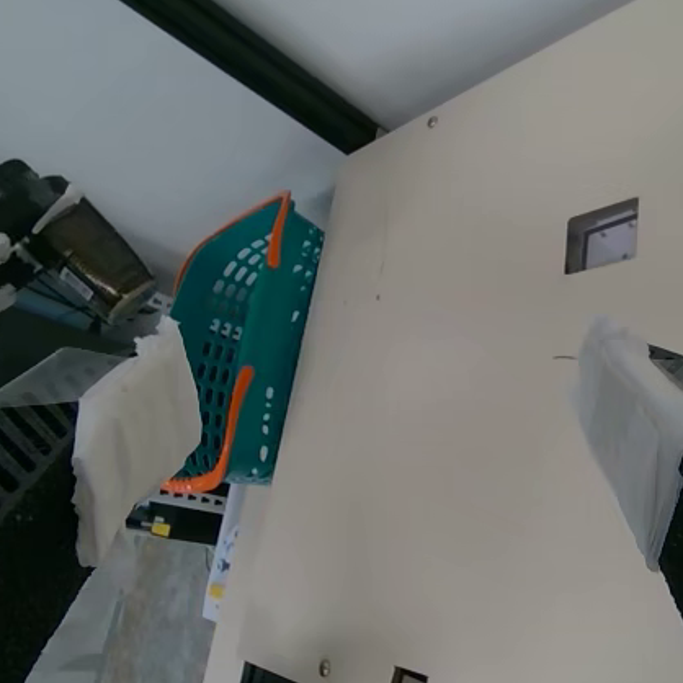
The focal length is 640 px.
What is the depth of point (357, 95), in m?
0.77
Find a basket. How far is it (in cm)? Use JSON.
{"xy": [255, 325], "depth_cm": 72.0}
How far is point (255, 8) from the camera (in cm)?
67.7
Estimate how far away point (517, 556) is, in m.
0.46
